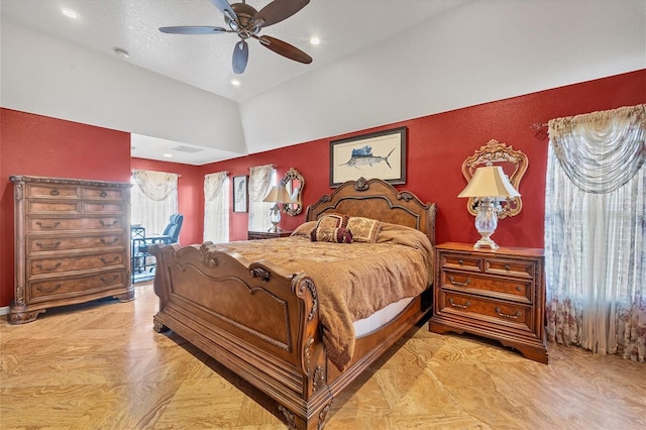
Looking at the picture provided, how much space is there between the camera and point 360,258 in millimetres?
2123

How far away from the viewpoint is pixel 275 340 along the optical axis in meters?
1.70

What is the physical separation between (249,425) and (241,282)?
0.81 metres

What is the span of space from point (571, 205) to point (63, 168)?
18.7 ft

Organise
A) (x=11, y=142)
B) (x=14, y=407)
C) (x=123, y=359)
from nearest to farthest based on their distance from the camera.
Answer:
(x=14, y=407) < (x=123, y=359) < (x=11, y=142)

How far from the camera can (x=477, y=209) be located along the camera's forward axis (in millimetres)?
3061

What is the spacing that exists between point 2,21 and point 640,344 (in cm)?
649

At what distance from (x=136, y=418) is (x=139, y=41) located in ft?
11.8

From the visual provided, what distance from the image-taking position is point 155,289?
9.18ft

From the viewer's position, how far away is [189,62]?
138 inches

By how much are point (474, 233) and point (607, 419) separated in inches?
71.7

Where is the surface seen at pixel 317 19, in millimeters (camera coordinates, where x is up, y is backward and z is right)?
(1866, -2646, -53)

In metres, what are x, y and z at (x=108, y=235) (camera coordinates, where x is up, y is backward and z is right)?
(-0.27, -3.57, -2.76)

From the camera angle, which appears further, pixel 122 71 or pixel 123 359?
pixel 122 71

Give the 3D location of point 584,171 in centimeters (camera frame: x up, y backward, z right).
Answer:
(39, -246, 233)

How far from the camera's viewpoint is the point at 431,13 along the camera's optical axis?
8.33ft

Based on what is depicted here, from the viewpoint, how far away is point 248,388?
1.92 m

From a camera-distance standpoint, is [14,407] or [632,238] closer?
[14,407]

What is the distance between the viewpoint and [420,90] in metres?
3.25

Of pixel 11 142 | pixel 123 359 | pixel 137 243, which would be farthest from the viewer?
pixel 137 243

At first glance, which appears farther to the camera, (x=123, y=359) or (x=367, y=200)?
(x=367, y=200)

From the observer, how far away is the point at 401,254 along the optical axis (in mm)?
2527

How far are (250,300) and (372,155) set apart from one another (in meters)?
2.78
